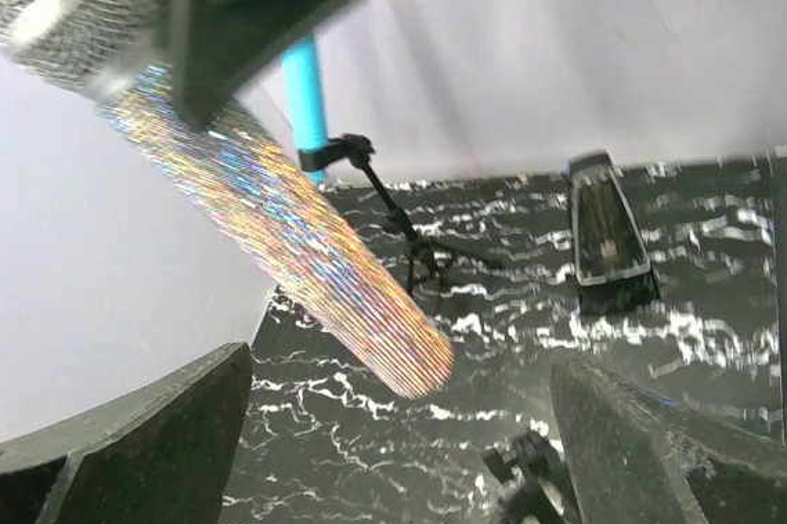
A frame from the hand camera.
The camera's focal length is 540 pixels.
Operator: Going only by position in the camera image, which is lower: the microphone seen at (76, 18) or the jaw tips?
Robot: The jaw tips
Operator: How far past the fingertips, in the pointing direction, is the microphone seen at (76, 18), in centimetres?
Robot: Roughly 7.4 cm
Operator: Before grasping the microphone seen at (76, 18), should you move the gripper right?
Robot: No
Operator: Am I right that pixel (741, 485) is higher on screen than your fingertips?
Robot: No
